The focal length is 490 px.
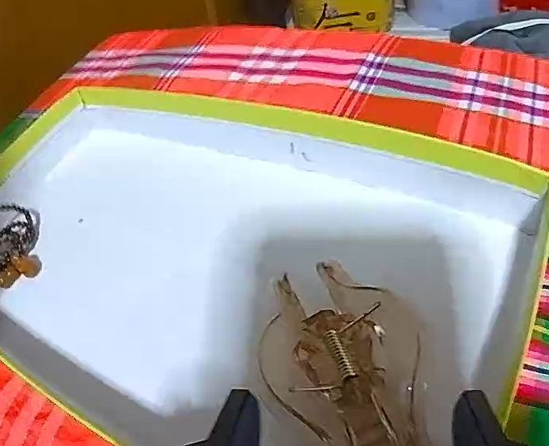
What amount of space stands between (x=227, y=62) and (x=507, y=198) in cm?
22.1

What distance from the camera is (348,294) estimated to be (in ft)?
0.602

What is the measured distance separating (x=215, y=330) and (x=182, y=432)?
0.138 feet

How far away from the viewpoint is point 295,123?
222mm

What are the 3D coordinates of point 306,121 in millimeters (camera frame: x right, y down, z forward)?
(14, -46, 218)

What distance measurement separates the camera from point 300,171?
23.3cm

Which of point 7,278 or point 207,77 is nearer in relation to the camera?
point 7,278

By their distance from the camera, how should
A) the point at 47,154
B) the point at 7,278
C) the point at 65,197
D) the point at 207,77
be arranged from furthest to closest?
1. the point at 207,77
2. the point at 47,154
3. the point at 65,197
4. the point at 7,278

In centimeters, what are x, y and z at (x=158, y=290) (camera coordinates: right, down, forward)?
(-5.0, 2.8, 20.4)

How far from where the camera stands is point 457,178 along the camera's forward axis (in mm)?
191

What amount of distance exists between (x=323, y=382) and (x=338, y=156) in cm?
12.3

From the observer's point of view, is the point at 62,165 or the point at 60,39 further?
the point at 60,39

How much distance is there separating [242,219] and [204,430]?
97 millimetres

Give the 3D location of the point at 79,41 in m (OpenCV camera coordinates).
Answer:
(-0.341, -0.314, 0.749)

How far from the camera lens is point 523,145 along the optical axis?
0.226 m

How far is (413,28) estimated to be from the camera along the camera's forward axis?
879 mm

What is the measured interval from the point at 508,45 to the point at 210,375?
2.436 ft

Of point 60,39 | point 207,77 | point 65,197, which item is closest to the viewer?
point 65,197

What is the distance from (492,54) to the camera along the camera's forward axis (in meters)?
0.285

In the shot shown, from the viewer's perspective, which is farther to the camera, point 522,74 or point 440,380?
point 522,74

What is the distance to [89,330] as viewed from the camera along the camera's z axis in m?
0.197

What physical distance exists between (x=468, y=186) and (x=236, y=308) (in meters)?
0.107

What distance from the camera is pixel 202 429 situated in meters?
0.158
